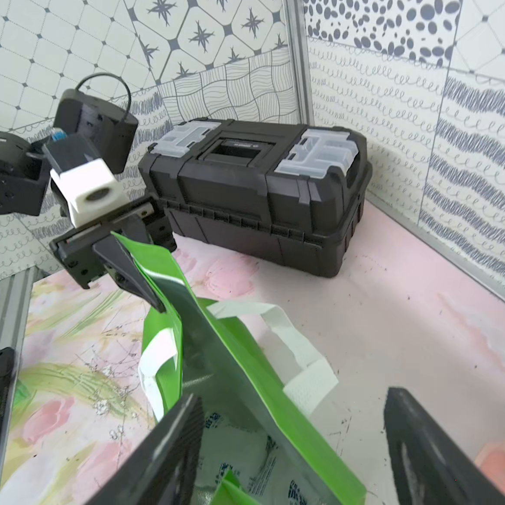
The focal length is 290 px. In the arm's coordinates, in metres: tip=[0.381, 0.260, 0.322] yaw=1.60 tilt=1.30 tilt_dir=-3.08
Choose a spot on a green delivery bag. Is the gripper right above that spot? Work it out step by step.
Green delivery bag: at (264, 448)
Going straight down, the gripper lands: below the image
Gap right in the image ≈ -0.062 m
Gap up in the image ≈ 0.063 m
Image right, in the arm's axes = (cos(yaw), sin(yaw)) = (cos(1.60), sin(1.60)) = (-0.029, 1.000)
Image up, in the arm's axes = (-sin(yaw), cos(yaw)) = (-1.000, -0.029)
Move = gap right × image right + gap up × image up = -0.062 × (-0.029, 1.000) + 0.063 × (-1.000, -0.029) = (-0.061, -0.064) m
Goal = tip + move = (0.381, 0.260) + (-0.061, -0.064) = (0.320, 0.196) m
Length of the move = √((-0.061)² + (-0.064)²) = 0.088 m
Lined up (within 0.02 m)? 0.088 ≥ 0.02, so no
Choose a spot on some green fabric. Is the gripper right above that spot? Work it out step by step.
Green fabric: at (154, 260)
Going straight down, the gripper lands: below the image
Gap right in the image ≈ -0.115 m
Gap up in the image ≈ 0.120 m
Image right, in the arm's axes = (cos(yaw), sin(yaw)) = (cos(1.60), sin(1.60)) = (-0.029, 1.000)
Image up, in the arm's axes = (-sin(yaw), cos(yaw)) = (-1.000, -0.029)
Move = gap right × image right + gap up × image up = -0.115 × (-0.029, 1.000) + 0.120 × (-1.000, -0.029) = (-0.117, -0.118) m
Goal = tip + move = (0.381, 0.260) + (-0.117, -0.118) = (0.264, 0.142) m
Length of the move = √((-0.117)² + (-0.118)²) = 0.166 m
Lined up (within 0.02 m)? 0.166 ≥ 0.02, so no
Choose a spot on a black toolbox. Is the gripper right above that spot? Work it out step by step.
Black toolbox: at (258, 188)
Going straight down, the gripper lands: below the image
Gap right in the image ≈ -0.067 m
Gap up in the image ≈ 0.336 m
Image right, in the arm's axes = (cos(yaw), sin(yaw)) = (cos(1.60), sin(1.60)) = (-0.029, 1.000)
Image up, in the arm's axes = (-sin(yaw), cos(yaw)) = (-1.000, -0.029)
Move = gap right × image right + gap up × image up = -0.067 × (-0.029, 1.000) + 0.336 × (-1.000, -0.029) = (-0.334, -0.077) m
Goal = tip + move = (0.381, 0.260) + (-0.334, -0.077) = (0.047, 0.183) m
Length of the move = √((-0.334)² + (-0.077)²) = 0.343 m
Lined up (within 0.02 m)? 0.343 ≥ 0.02, so no
